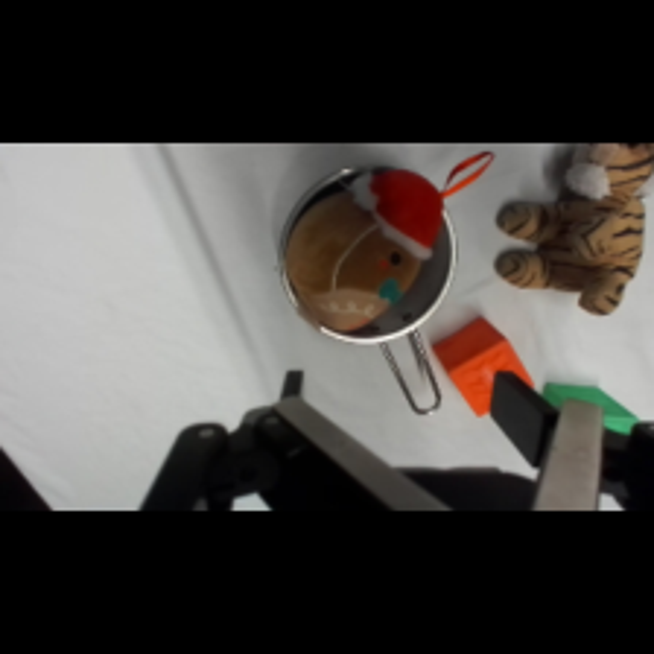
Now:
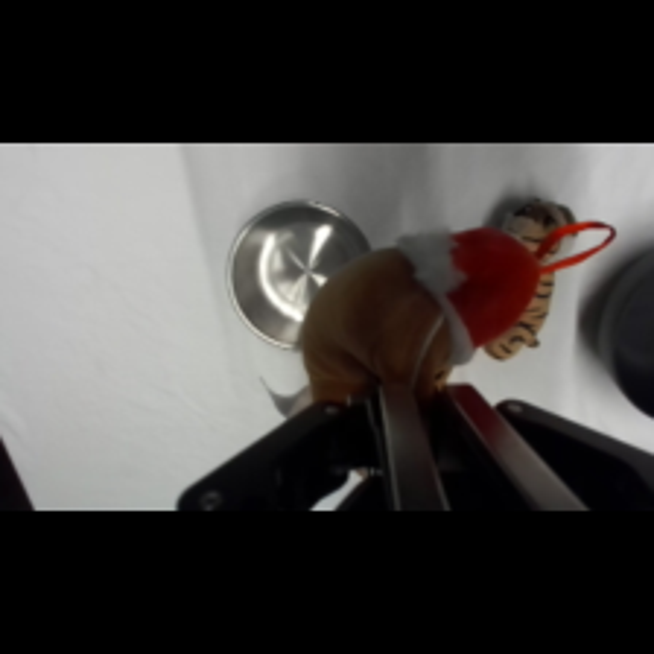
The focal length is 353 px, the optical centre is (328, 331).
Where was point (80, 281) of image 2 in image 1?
[95, 320]
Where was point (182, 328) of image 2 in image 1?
[219, 348]
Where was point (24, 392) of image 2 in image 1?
[61, 450]
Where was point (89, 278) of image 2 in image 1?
[104, 314]
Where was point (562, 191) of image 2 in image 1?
out of view
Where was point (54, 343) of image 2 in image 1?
[80, 392]
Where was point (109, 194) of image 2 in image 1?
[106, 213]
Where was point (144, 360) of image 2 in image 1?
[184, 391]
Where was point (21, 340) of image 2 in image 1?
[44, 396]
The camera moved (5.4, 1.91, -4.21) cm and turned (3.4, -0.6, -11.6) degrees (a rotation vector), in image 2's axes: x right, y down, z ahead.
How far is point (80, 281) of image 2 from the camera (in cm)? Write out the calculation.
Same point in image 1: (95, 320)
Lens distortion: small
Without the rotation = (95, 320) rotated by (-3.4, 0.6, 11.6) degrees = (106, 295)
Shift in x = 106 - 80 = 26 px
Pixels from centre = 106 - 328 = -222 px
Depth = (focal length · move right - pixels from centre · move ahead) / shift = (353 · 5.4 - (-222) · (-4.21)) / 26 = (1906.2 - 934.62) / 26 = 971.58 / 26 = 37.4 cm
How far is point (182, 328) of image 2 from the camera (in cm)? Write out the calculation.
Same point in image 1: (219, 348)
Lens distortion: small
Without the rotation = (219, 348) rotated by (-3.4, 0.6, 11.6) degrees = (219, 347)
Shift in x = 219 - 182 = 37 px
Pixels from centre = 219 - 328 = -109 px
Depth = (focal length · move right - pixels from centre · move ahead) / shift = (353 · 5.4 - (-109) · (-4.21)) / 37 = (1906.2 - 458.89) / 37 = 1447.31 / 37 = 39.1 cm
